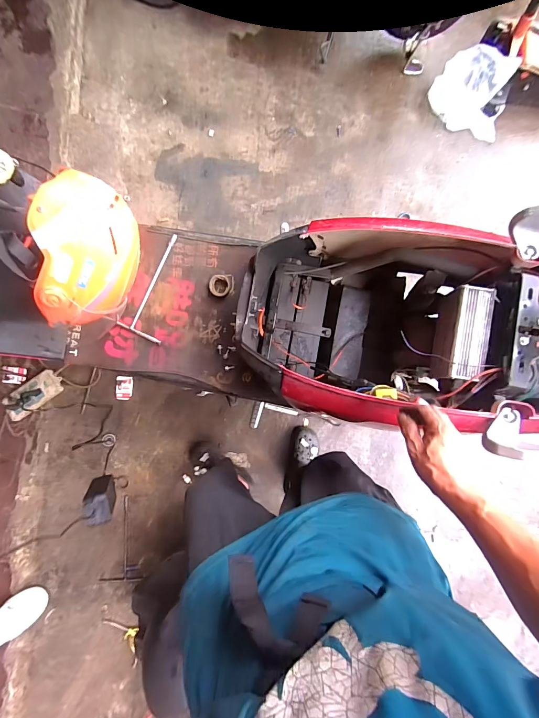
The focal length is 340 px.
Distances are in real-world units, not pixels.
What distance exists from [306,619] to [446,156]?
1.61 metres

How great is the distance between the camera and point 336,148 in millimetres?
1340

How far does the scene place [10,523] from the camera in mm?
1121

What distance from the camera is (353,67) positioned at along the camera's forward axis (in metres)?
1.34

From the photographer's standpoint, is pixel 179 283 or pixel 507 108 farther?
pixel 507 108

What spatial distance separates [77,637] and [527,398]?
1483 mm

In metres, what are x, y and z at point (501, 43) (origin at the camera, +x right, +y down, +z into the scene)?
(0.825, -1.122, 1.202)

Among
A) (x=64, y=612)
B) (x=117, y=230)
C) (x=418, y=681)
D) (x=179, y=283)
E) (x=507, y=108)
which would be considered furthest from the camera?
(x=507, y=108)

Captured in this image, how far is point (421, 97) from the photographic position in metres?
1.35

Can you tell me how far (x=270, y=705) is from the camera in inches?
8.90

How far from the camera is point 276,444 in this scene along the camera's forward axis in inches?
47.93

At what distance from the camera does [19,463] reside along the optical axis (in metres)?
1.14

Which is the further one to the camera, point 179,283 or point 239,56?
point 239,56

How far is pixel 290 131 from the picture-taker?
4.296 feet

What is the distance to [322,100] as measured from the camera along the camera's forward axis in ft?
4.37

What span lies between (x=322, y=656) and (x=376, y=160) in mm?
1549

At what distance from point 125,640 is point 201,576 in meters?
0.98

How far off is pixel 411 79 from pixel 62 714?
8.593 ft

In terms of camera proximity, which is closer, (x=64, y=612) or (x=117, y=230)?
(x=117, y=230)

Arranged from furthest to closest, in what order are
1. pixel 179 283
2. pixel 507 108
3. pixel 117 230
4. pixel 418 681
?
pixel 507 108 > pixel 179 283 > pixel 117 230 > pixel 418 681

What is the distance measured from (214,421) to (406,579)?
89.9 cm

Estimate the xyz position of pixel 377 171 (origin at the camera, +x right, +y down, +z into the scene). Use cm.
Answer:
(42.9, -74.5, 133.9)

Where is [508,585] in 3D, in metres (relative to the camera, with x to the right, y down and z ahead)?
(0.249, 0.236, 0.351)
